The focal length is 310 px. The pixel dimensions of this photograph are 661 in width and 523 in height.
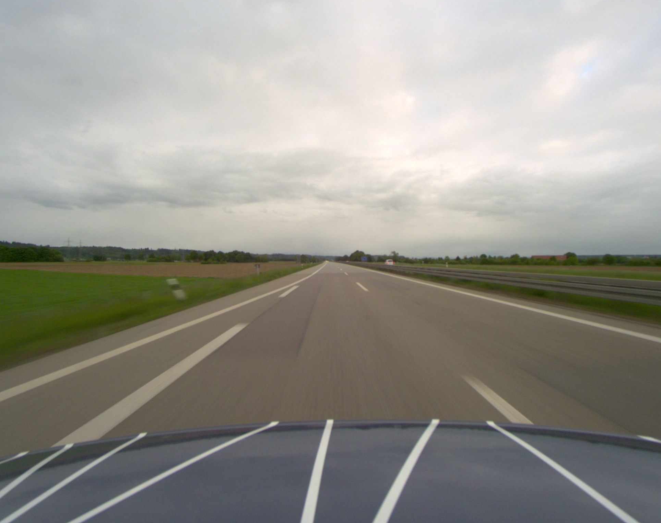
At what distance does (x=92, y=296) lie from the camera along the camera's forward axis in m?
24.7

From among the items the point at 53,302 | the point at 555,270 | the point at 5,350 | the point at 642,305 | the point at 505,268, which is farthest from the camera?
the point at 505,268

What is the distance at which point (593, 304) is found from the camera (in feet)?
30.1

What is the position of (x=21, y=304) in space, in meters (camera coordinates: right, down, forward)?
(-20.66, 2.87, 20.87)

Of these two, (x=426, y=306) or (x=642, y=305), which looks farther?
(x=426, y=306)

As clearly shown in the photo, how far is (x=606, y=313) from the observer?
8.36 metres

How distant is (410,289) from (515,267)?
1267 inches

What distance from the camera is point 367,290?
16.8m

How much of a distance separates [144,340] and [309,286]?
13355 millimetres

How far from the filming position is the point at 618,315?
8099mm

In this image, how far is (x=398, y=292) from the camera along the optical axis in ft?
49.4

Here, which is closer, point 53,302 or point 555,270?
point 53,302

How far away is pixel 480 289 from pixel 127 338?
14.5 m

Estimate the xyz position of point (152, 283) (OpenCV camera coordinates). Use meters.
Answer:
(-20.93, 2.65, 36.78)

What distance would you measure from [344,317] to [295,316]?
1536mm

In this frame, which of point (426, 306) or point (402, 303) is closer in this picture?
point (426, 306)

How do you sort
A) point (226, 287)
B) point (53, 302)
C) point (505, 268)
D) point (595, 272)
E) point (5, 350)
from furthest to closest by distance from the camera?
point (505, 268) → point (595, 272) → point (53, 302) → point (226, 287) → point (5, 350)

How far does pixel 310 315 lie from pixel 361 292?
625 centimetres

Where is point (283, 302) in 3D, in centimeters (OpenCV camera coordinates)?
(-192, 167, 1268)

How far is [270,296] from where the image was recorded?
14874 mm

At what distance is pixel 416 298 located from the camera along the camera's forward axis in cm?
1276

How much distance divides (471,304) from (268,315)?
277 inches

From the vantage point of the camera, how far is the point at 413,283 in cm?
2051
